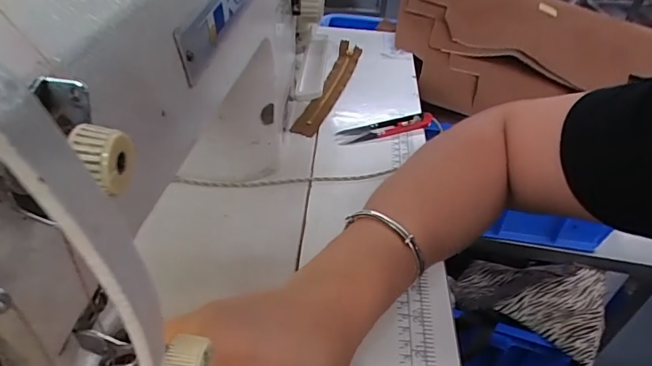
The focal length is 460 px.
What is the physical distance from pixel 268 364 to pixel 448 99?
1.623ft

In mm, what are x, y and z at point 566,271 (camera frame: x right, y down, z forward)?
(442, 163, 845)

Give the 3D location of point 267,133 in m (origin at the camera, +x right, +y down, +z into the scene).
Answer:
(-0.049, -0.041, 0.382)

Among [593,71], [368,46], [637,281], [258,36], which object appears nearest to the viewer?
[258,36]

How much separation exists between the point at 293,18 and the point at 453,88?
29.4 centimetres

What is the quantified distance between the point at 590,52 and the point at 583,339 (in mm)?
442

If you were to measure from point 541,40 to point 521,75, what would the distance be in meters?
0.083

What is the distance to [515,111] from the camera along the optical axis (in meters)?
0.365

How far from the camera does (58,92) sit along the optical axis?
0.109 metres

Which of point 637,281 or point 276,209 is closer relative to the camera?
point 276,209

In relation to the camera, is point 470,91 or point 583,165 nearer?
point 583,165

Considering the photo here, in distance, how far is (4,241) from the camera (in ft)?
0.329

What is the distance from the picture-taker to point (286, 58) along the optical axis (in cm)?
49.7

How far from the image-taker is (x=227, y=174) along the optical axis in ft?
1.304

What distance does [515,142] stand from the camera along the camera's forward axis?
35.2 cm

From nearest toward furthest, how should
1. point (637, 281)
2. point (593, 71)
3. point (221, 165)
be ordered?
point (221, 165) < point (593, 71) < point (637, 281)

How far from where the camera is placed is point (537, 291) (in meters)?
0.740

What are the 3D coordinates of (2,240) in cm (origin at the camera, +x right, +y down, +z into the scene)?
(-7.0, 1.3, 10.0)

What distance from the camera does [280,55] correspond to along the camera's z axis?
492mm

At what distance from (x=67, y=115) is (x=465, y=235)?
29.0 centimetres

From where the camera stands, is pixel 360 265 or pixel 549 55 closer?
pixel 360 265

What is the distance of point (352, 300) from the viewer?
0.866ft

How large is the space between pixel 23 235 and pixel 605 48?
76.8 cm
